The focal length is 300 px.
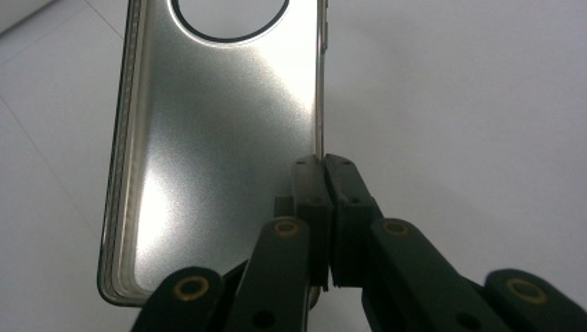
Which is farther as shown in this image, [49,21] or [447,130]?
[49,21]

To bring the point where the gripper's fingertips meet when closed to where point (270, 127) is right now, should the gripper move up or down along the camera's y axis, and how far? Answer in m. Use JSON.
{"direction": "up", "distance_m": 0.019}

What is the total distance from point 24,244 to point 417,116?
0.820 feet

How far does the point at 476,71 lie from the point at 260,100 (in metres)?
0.160

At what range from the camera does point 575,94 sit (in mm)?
179

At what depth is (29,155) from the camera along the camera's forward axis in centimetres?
20.0

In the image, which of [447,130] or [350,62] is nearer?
[447,130]

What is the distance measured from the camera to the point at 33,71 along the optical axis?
224 millimetres

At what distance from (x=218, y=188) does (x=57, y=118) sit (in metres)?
0.183

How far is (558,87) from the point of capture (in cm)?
18.2

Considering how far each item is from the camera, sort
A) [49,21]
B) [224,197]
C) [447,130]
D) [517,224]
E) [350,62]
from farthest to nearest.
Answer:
[49,21] → [350,62] → [447,130] → [517,224] → [224,197]

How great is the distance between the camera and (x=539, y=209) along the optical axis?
15.9 centimetres

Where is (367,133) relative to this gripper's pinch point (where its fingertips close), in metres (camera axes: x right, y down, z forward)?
(0.036, -0.026, 0.071)

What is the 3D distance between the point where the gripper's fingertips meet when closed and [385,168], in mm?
77

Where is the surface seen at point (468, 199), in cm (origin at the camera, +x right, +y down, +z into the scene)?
(9.7, 1.9, 16.5)

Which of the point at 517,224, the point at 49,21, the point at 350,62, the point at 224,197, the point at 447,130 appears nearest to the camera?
the point at 224,197

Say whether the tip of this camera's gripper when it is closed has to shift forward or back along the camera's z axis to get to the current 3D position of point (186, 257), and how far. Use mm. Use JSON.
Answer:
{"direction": "back", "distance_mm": 18}

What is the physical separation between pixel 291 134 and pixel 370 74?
0.393ft

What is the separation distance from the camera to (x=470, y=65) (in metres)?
0.192

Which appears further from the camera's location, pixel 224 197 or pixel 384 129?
pixel 384 129

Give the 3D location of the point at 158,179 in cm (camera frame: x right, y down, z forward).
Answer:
(-4.4, 0.4, 9.9)

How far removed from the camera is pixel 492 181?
167mm

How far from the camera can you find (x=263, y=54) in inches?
4.22

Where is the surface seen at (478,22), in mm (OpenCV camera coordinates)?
(126, -97, 202)

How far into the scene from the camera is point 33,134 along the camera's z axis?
0.205m

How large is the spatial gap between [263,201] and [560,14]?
0.787 feet

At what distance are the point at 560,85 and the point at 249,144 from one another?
0.655 feet
